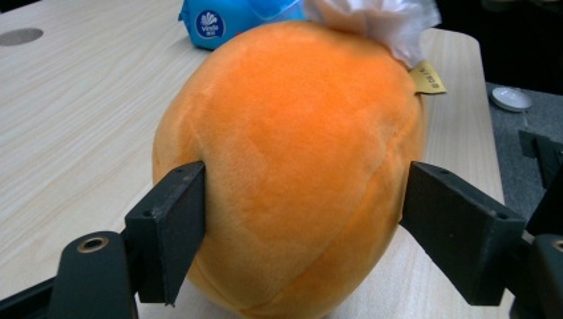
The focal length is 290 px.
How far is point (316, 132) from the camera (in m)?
0.074
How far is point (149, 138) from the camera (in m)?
0.226
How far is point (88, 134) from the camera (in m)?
0.228
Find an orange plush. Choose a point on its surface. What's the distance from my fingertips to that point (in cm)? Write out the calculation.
Where the fingertips would meet: at (306, 178), depth ~ 11.4 cm
Orange plush: at (292, 160), depth ~ 7.3 cm
Ahead = object depth - fingertip depth = 7.3 - 11.4 = -4.1 cm
Right of the fingertips ~ -0.7 cm
Down from the fingertips ~ -0.7 cm
Straight-line distance = sqrt(ahead**2 + right**2 + down**2) = sqrt((-4.1)**2 + (-0.7)**2 + (-0.7)**2) = 4.2 cm
